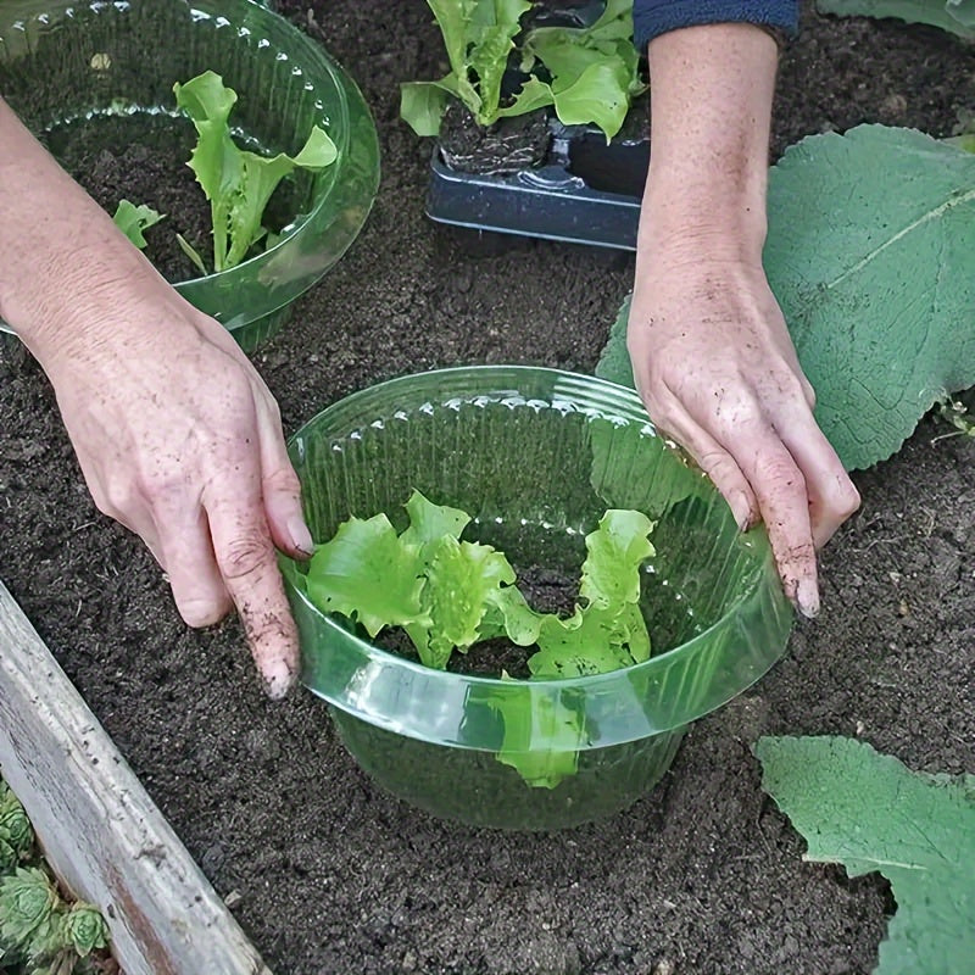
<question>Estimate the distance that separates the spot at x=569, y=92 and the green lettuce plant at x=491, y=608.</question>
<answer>~295 mm</answer>
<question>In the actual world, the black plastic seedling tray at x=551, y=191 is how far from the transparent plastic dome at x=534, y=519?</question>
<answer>~195 mm</answer>
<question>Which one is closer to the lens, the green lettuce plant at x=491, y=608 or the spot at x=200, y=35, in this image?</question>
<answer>The green lettuce plant at x=491, y=608</answer>
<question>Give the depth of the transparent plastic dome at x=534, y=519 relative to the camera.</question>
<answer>~979 mm</answer>
